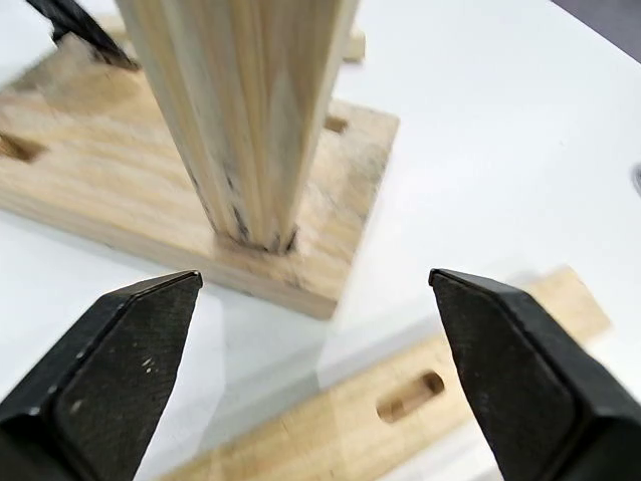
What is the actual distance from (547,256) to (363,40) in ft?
0.701

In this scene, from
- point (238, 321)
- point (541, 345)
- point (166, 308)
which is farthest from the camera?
point (238, 321)

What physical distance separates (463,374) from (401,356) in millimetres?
47

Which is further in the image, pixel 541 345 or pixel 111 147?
pixel 111 147

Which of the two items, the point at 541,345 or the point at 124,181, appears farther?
the point at 124,181

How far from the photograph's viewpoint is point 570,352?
0.174 feet

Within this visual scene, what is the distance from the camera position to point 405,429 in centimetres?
11.1

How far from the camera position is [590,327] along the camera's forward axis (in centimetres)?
13.9

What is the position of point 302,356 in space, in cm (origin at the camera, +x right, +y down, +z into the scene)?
(-0.8, 5.6, 14.2)

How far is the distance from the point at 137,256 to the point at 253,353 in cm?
8.1

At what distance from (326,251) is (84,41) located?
0.213 meters

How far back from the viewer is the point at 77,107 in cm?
17.9

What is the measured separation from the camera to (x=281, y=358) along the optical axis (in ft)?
0.462

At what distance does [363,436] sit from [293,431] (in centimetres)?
2.6

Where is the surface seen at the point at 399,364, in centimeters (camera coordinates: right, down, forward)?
(3.3, 5.1, 12.4)

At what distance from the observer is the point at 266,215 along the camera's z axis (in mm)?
114

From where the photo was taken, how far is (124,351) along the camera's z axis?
2.39 inches

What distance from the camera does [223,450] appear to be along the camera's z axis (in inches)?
4.08

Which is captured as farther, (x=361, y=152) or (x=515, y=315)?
(x=361, y=152)

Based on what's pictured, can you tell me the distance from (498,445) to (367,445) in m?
0.057

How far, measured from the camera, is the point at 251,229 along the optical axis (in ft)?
0.408

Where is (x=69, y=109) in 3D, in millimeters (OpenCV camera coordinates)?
(-143, -75, 178)

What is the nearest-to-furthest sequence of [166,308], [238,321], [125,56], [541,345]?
[541,345]
[166,308]
[238,321]
[125,56]
